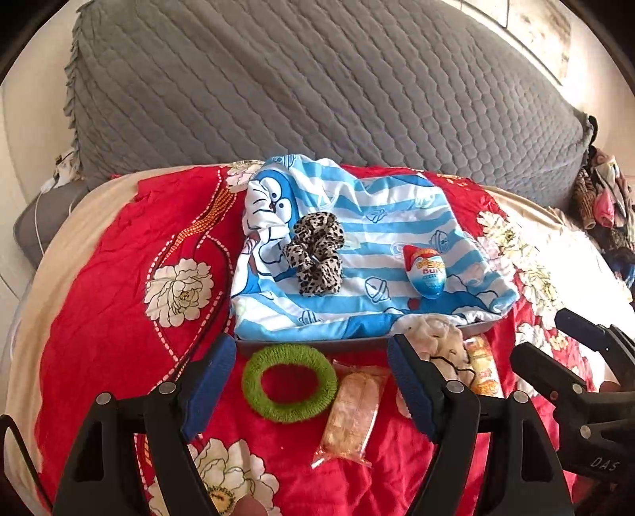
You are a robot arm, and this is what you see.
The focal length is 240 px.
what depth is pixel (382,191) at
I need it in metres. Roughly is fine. 0.33
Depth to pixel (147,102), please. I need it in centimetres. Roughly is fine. 36
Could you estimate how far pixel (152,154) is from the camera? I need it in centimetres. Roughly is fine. 45
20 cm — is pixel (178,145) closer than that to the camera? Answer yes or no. No.
